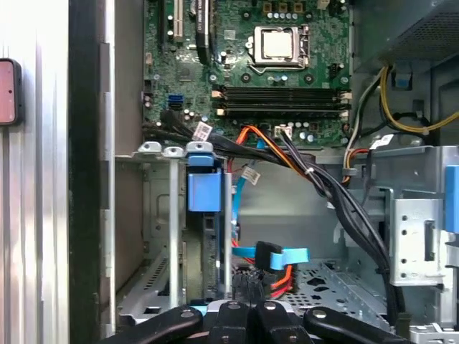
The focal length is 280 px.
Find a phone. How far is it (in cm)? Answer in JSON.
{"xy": [10, 68], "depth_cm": 33.3}
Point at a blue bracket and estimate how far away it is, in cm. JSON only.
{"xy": [452, 171], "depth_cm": 19.0}
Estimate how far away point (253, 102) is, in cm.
33.1
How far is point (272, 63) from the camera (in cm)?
33.3
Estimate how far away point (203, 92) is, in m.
0.336
